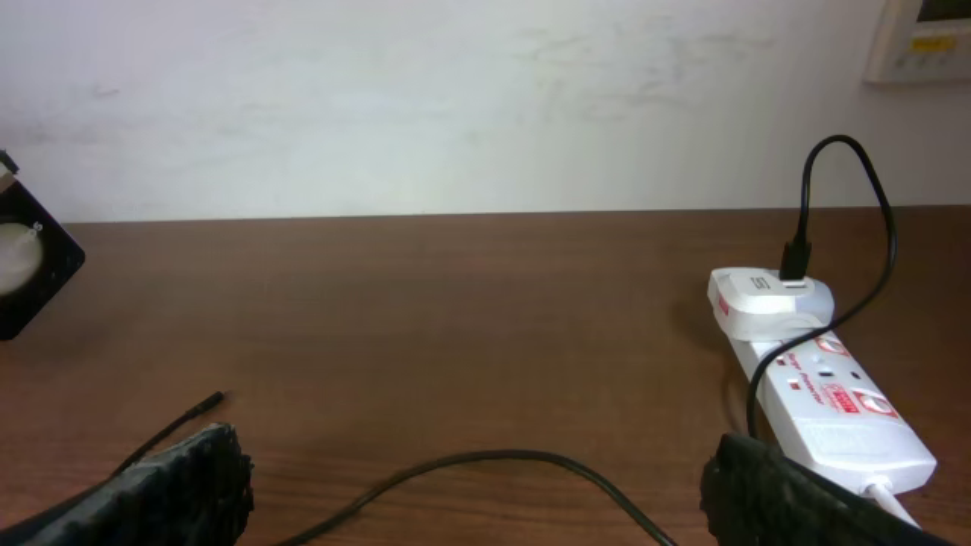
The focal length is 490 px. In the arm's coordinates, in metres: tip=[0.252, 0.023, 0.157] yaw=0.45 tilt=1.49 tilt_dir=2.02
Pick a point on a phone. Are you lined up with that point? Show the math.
Phone: at (23, 260)
Where the gripper would land, going straight down: below the image
Gap right in the image ≈ -0.270 m
Gap up in the image ≈ 0.184 m
Image right, in the arm's axes = (cos(yaw), sin(yaw)) = (cos(0.45), sin(0.45)) = (0.900, 0.435)
Image up, in the arm's axes = (-sin(yaw), cos(yaw)) = (-0.435, 0.900)
Move = gap right × image right + gap up × image up = -0.270 × (0.900, 0.435) + 0.184 × (-0.435, 0.900) = (-0.323, 0.048) m
Goal = tip + move = (0.252, 0.023) + (-0.323, 0.048) = (-0.071, 0.071) m
Length of the move = √((-0.323)² + 0.048²) = 0.327 m
Lined up (within 0.02 m)? 0.327 ≥ 0.02, so no
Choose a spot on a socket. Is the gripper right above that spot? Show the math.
Socket: at (827, 402)
Where the gripper would land, going straight down: below the image
Gap right in the image ≈ 0.192 m
Gap up in the image ≈ 0.147 m
Image right, in the arm's axes = (cos(yaw), sin(yaw)) = (cos(0.45), sin(0.45)) = (0.900, 0.435)
Image up, in the arm's axes = (-sin(yaw), cos(yaw)) = (-0.435, 0.900)
Move = gap right × image right + gap up × image up = 0.192 × (0.900, 0.435) + 0.147 × (-0.435, 0.900) = (0.109, 0.216) m
Goal = tip + move = (0.252, 0.023) + (0.109, 0.216) = (0.361, 0.239) m
Length of the move = √(0.109² + 0.216²) = 0.242 m
Lined up (within 0.02 m)? 0.242 ≥ 0.02, so no
